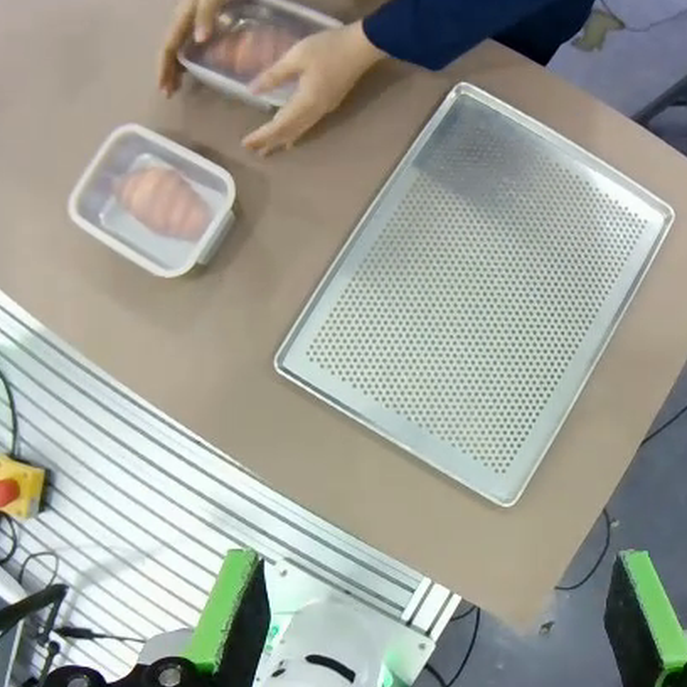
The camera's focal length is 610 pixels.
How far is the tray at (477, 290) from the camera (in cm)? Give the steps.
Actual size: about 31.1 cm
Edge pixels: (361, 219), (597, 362)
Size in pixels = sqrt((597 - 361)^2 + (362 - 219)^2) = 276 px
Distance = focal length * actual size / size in pixels = 610 * 31.1 / 276 = 68.7 cm
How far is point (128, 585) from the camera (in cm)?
77.5
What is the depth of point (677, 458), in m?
1.589
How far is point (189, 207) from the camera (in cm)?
62.8
